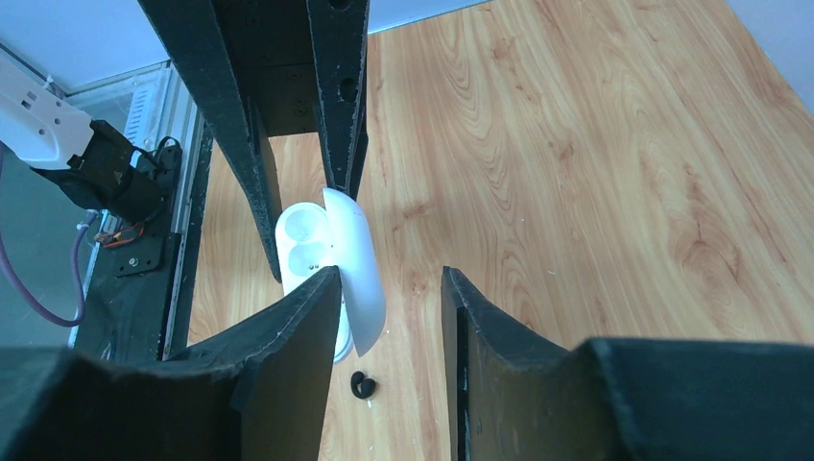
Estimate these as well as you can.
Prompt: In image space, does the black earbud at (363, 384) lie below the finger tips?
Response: yes

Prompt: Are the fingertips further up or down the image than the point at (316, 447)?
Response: up

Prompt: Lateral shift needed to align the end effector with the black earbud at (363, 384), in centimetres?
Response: 3.2 cm left

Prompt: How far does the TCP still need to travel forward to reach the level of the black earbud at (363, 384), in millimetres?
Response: 56 mm

